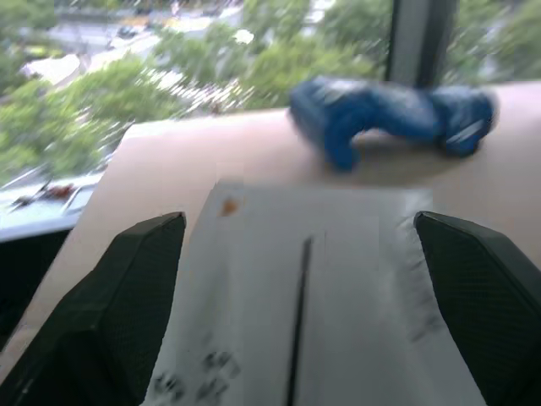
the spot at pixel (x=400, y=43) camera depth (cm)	78
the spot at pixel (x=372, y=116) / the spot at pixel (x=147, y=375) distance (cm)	36
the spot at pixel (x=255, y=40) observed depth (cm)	89
